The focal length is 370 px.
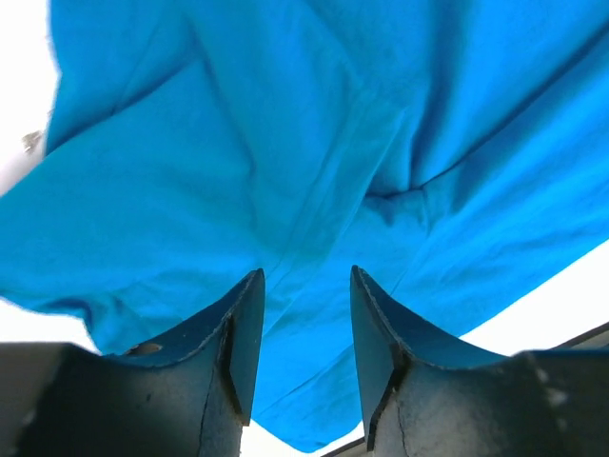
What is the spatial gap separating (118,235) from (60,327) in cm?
11.5

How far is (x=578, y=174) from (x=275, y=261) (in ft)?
0.482

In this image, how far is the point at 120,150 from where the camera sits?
16.1 cm

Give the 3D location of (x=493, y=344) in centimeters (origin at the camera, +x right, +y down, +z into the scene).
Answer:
(12.2, 7.6, 24.6)

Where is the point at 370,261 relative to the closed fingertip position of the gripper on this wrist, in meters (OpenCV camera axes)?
(0.032, -0.003, 0.037)

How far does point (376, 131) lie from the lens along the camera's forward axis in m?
0.155

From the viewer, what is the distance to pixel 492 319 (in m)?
0.232

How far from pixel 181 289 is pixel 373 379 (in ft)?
0.464

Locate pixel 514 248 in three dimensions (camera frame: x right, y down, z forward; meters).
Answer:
(0.108, 0.009, 0.196)

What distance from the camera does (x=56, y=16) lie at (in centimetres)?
13.5

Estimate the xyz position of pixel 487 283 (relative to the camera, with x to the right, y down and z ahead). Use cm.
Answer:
(10.0, 3.0, 20.9)

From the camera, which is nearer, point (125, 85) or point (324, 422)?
point (125, 85)

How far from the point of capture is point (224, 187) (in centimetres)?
17.4

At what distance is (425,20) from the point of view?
0.134 m

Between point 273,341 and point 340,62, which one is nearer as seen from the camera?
point 340,62

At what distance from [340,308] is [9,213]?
0.166m

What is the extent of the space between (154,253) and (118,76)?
83 millimetres

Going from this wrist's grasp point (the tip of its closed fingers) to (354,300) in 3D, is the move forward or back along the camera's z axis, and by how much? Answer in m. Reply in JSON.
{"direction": "back", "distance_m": 0.018}

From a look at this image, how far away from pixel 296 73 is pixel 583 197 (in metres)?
0.148

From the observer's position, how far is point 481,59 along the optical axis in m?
0.141

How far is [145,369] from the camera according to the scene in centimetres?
4.3

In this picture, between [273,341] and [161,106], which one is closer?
[161,106]

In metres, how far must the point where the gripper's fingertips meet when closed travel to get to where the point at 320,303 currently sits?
0.066

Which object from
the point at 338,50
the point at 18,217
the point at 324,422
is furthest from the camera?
the point at 324,422

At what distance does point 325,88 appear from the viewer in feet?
0.489

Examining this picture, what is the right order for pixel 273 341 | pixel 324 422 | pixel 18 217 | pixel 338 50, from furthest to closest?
1. pixel 324 422
2. pixel 273 341
3. pixel 18 217
4. pixel 338 50

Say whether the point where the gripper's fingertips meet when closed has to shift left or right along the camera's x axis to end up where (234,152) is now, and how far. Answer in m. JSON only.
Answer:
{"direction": "left", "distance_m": 0.032}
